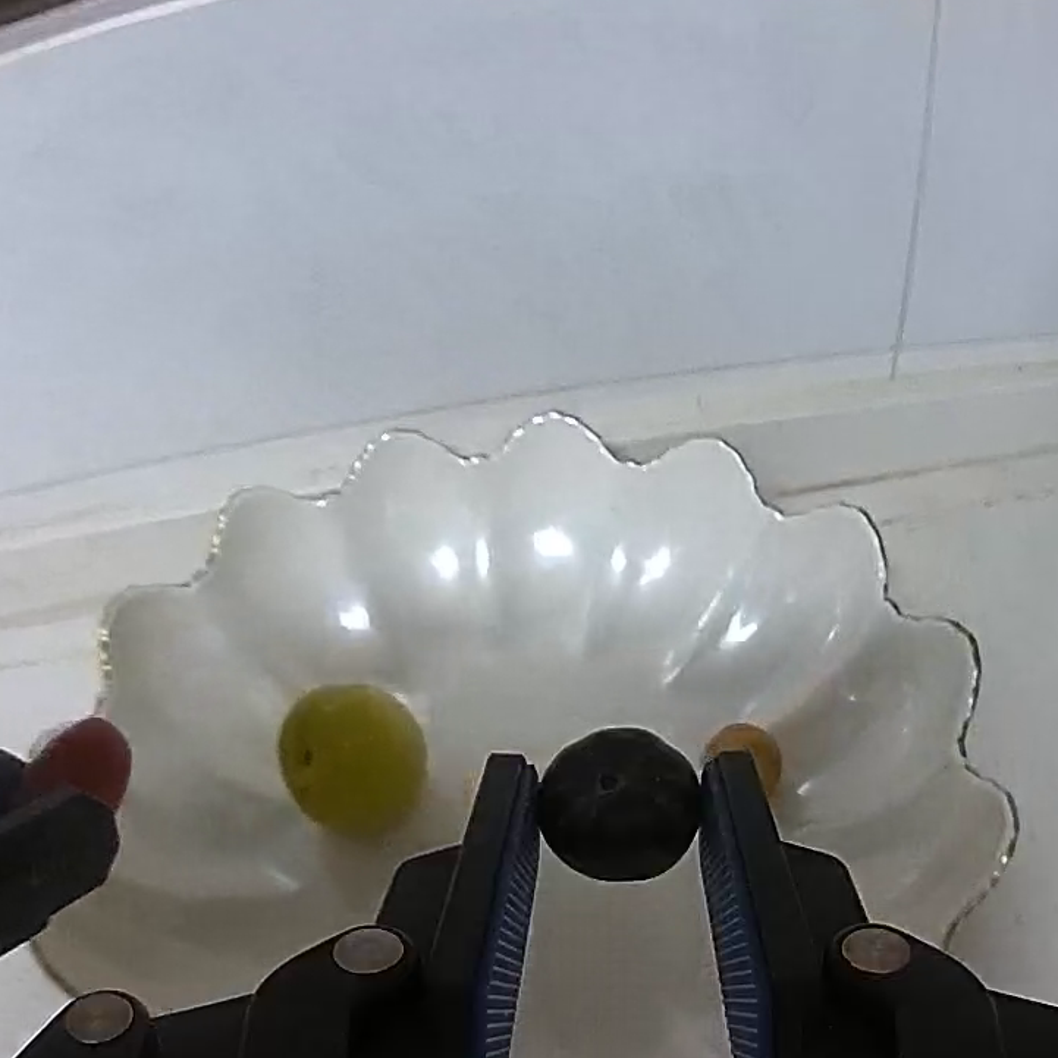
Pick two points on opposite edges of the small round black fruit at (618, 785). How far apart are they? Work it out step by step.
Real span ≈ 2.1 cm
Edge pixels: (618, 727), (618, 882)
Span in the image = 882 - 727 = 155 px
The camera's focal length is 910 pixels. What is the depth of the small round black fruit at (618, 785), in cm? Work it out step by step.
Depth = focal length × real span / span in the image = 910 × 2.1 / 155 = 12.3 cm
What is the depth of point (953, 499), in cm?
41.7
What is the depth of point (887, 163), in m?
0.337
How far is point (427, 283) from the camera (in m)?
0.335
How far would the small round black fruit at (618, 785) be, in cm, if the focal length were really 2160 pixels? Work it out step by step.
Depth = focal length × real span / span in the image = 2160 × 2.1 / 155 = 29.3 cm
